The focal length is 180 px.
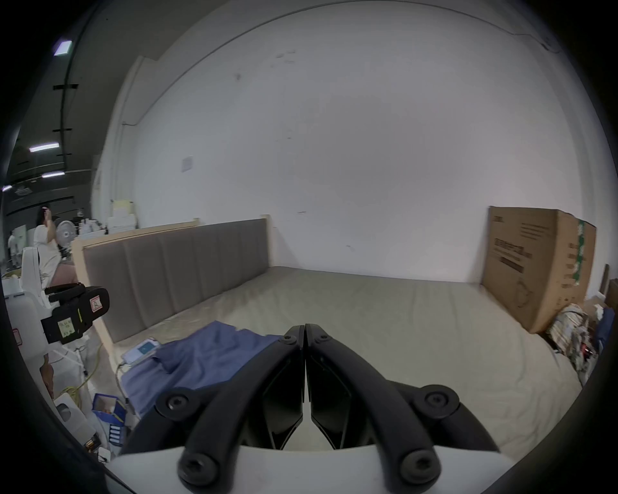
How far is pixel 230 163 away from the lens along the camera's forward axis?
4.595 feet

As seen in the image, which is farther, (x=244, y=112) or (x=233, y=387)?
(x=244, y=112)

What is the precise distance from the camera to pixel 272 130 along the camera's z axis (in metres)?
1.21

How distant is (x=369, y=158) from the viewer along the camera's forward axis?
3.290 ft

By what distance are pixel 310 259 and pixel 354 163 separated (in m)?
0.70

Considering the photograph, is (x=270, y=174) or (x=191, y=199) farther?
(x=191, y=199)

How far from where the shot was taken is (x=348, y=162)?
1060 mm

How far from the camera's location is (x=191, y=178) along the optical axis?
1.58m

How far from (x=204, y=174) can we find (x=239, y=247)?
3.560 feet

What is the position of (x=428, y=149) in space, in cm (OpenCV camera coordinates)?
(71.6, -59.1, 84.4)

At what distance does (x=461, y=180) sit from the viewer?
2.636 feet

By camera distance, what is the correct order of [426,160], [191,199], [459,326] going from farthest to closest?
[191,199], [426,160], [459,326]

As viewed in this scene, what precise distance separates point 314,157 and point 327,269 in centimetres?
77.2

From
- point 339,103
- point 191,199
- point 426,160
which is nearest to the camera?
point 426,160

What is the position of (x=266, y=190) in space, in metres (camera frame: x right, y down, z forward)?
(-0.322, -0.433, 1.322)

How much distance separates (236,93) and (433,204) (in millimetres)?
1949

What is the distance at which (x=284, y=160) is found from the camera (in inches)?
48.19

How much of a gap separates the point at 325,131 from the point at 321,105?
21.7 centimetres

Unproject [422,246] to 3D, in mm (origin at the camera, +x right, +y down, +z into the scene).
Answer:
(692, -9, 981)

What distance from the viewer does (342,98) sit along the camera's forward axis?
37.82 inches

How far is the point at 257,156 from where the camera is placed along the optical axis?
129.9 cm

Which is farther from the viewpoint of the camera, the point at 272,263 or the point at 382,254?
the point at 272,263

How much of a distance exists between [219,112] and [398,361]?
2.24m
